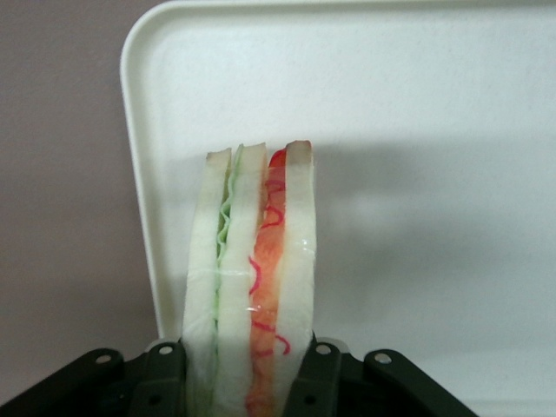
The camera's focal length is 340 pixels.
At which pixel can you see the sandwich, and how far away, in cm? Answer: (252, 279), 12.2 cm
